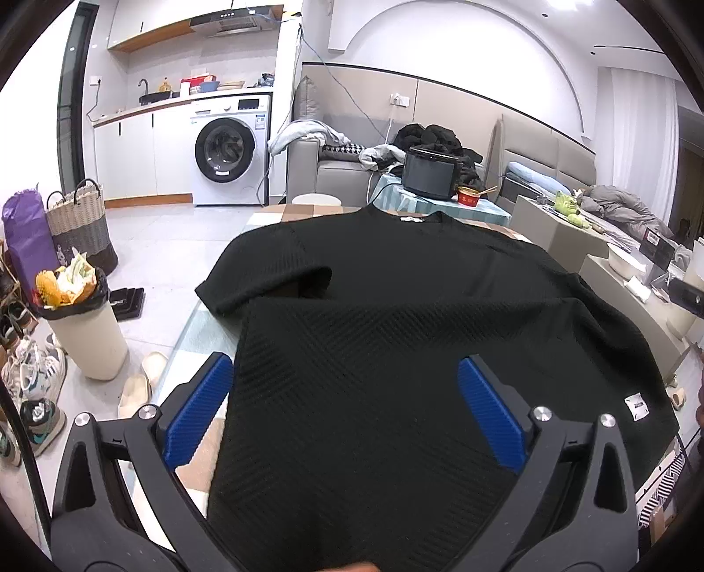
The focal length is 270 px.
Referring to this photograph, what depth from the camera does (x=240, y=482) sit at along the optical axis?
0.147 m

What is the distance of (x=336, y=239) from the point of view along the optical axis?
0.516 meters

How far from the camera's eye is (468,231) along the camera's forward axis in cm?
65.4

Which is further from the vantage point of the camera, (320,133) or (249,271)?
(320,133)

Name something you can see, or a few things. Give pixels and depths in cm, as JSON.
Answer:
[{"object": "black shirt", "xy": [396, 352], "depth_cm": 28.0}]

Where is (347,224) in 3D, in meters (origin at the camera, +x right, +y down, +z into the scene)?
(0.009, -0.122, 0.589)

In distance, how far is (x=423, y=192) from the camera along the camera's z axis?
1.315 metres

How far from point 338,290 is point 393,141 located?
2.569 meters

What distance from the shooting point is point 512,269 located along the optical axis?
48.3 cm

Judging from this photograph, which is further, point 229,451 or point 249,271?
point 249,271

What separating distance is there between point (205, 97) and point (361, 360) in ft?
8.108

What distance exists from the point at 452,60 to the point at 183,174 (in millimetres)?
3002

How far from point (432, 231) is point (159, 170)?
2611 millimetres

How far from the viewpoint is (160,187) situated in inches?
83.61

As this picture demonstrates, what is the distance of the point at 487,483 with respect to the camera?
0.504ft

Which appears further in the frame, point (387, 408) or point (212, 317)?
point (212, 317)

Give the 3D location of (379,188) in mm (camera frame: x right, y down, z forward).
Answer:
(231, -592, 1681)

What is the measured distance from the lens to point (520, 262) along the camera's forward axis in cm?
51.9
